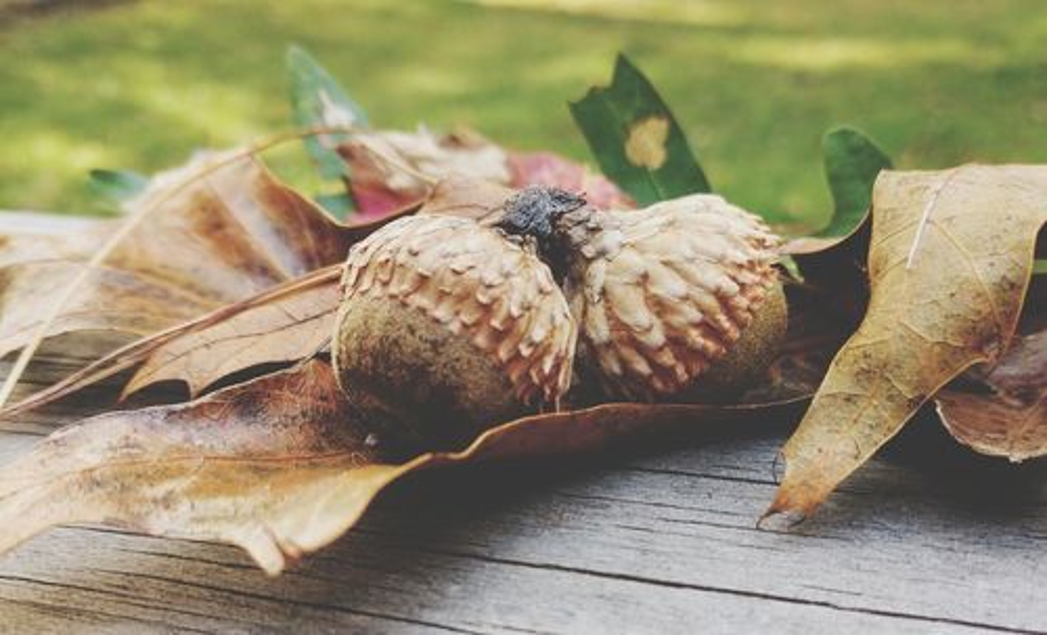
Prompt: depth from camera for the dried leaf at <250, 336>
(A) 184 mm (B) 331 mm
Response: A

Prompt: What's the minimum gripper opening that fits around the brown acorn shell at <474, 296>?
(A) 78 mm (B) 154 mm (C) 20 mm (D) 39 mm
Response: C

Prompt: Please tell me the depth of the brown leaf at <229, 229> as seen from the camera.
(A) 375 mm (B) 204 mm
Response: B

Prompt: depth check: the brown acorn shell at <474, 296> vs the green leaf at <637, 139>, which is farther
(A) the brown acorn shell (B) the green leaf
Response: B

